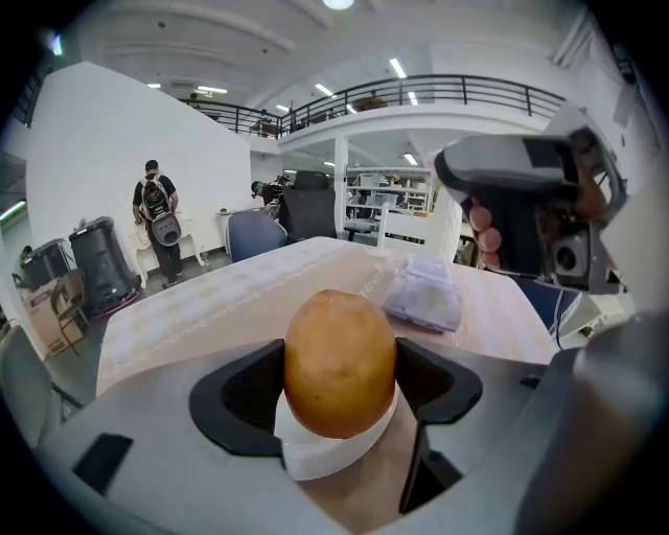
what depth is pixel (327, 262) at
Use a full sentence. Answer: Along the camera's viewing axis, pixel (327, 262) is 0.370 meters out.
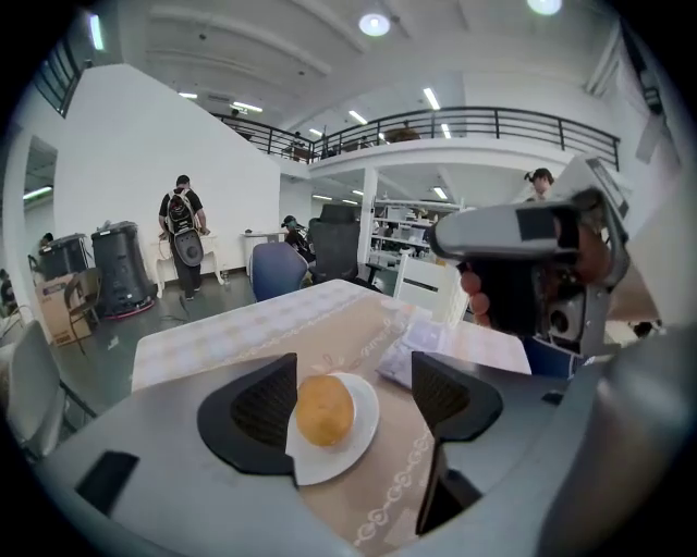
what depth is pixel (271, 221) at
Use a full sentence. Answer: Along the camera's viewing axis, pixel (271, 221) is 2.699 meters out.
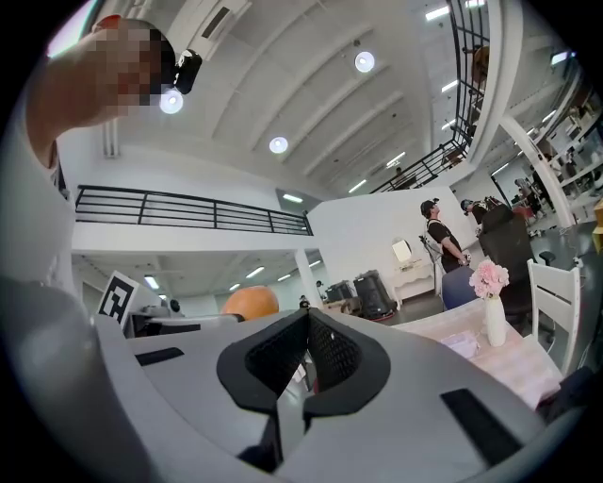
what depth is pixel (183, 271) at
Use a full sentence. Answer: Along the camera's viewing axis, pixel (183, 271) is 2.900 meters out.
